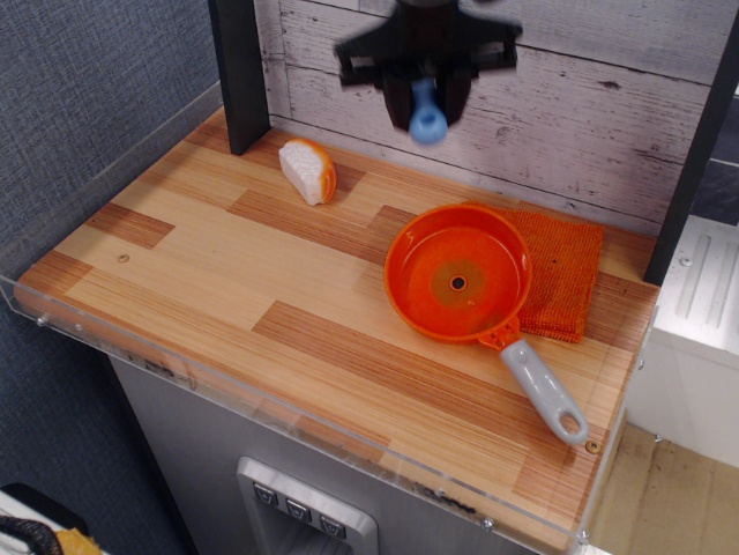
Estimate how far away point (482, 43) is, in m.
0.386
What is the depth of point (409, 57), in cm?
38.4
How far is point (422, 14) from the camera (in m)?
0.357
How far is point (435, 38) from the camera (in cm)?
37.3
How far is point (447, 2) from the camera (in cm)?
34.3
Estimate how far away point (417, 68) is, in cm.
40.4
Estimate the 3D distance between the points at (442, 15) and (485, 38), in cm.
3.8
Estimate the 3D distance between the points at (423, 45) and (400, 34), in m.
0.019
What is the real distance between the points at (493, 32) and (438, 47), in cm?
3.4
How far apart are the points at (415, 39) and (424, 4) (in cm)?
3.3
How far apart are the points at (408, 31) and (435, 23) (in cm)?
1.5
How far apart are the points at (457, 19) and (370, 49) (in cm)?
5.3
